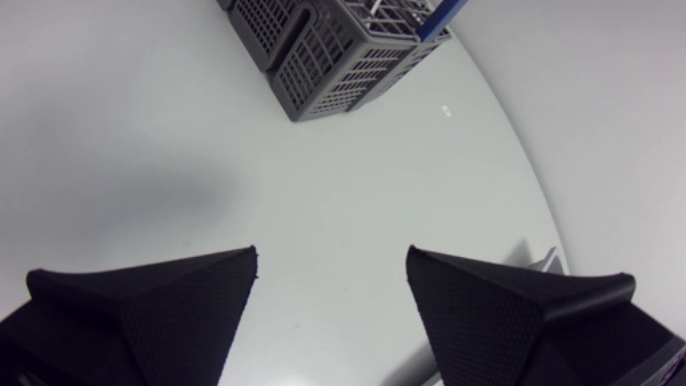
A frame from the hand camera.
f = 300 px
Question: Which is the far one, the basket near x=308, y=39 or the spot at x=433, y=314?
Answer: basket near x=308, y=39

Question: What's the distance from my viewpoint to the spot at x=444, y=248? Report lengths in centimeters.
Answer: 32.3

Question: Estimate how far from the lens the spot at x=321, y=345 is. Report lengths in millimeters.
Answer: 212

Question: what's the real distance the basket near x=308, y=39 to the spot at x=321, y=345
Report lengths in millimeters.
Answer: 239

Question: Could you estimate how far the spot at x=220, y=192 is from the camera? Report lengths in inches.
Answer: 8.4

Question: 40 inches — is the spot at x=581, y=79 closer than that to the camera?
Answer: Yes

